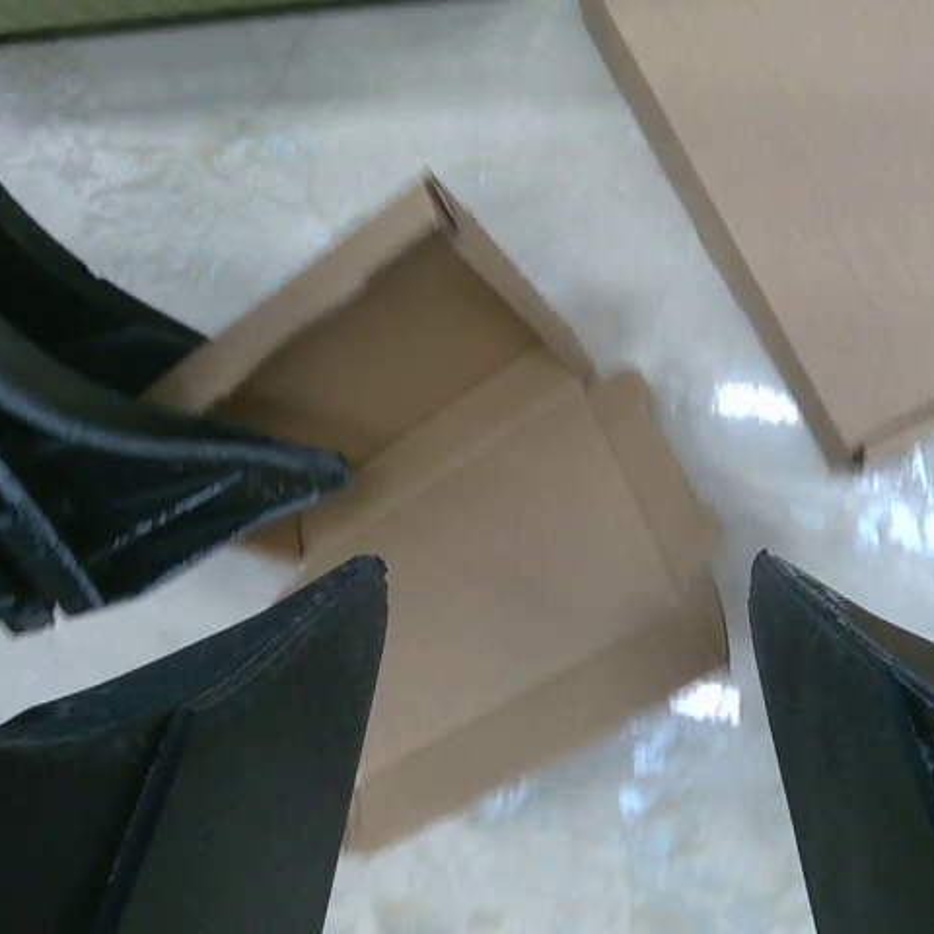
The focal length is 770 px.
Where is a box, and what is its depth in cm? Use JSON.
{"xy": [538, 524], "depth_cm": 24.6}
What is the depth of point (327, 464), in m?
0.239
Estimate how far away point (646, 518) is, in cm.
23.1
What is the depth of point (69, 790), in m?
0.056
